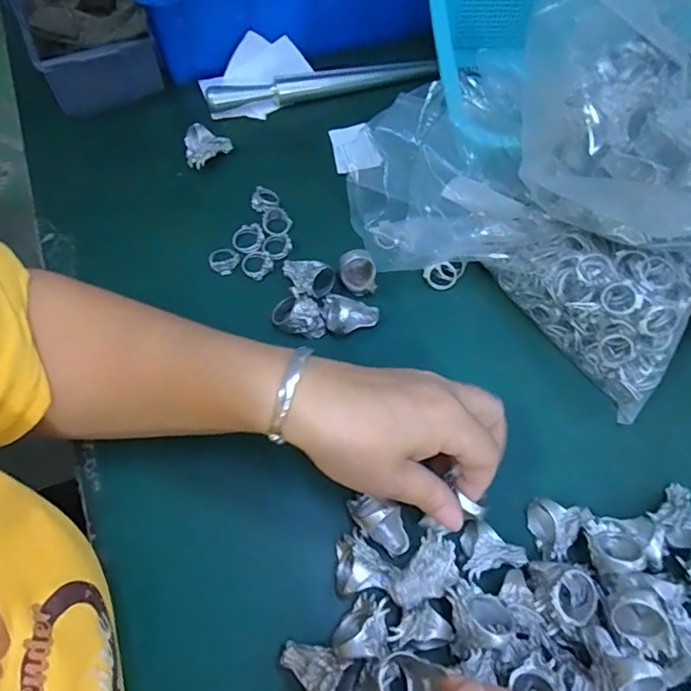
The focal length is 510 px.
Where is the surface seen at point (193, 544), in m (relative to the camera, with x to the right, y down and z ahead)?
(-0.088, 0.116, 0.298)

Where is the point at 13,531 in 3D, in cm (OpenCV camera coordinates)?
(-12.4, 6.9, 19.2)

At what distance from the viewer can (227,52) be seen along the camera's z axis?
462 millimetres

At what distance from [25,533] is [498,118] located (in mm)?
371

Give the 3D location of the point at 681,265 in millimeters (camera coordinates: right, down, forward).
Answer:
(205, -49, 312)

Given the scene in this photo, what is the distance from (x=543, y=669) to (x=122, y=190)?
43.8cm

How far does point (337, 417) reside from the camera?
0.24 metres

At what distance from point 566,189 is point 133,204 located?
1.084 ft

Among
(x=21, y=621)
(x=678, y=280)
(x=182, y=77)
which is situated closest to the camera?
(x=21, y=621)

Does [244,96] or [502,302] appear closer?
[502,302]

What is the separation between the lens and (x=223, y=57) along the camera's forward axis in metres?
0.47

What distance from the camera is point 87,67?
1.361 ft

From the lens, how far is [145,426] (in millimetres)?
276

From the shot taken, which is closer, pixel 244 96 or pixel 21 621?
pixel 21 621

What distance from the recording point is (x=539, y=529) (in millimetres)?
300

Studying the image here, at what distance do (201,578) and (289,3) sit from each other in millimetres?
459

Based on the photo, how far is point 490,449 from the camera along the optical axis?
0.844ft

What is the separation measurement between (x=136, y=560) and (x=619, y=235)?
1.137ft

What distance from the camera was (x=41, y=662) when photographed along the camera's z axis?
0.19m

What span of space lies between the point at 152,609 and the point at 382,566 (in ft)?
0.43

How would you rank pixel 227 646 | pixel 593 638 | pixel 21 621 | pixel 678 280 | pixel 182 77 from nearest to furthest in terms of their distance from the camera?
pixel 21 621 → pixel 593 638 → pixel 227 646 → pixel 678 280 → pixel 182 77

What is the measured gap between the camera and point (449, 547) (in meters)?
0.27
